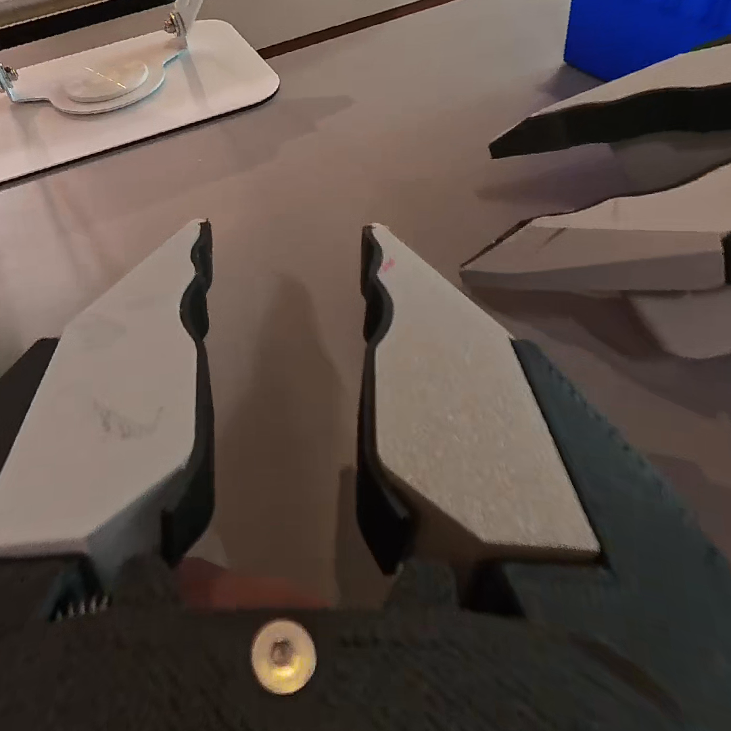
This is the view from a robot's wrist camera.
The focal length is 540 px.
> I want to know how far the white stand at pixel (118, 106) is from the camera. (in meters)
Its depth is about 0.33 m.
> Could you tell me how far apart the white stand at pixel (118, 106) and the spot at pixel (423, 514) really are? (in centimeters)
Just about 37 cm.
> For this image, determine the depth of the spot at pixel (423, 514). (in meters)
I'd estimate 0.07 m.
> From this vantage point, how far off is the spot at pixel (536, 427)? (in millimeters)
I'd estimate 84 mm.
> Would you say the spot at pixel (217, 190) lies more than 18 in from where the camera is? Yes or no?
No
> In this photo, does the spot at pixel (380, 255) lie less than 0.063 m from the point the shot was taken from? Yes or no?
No
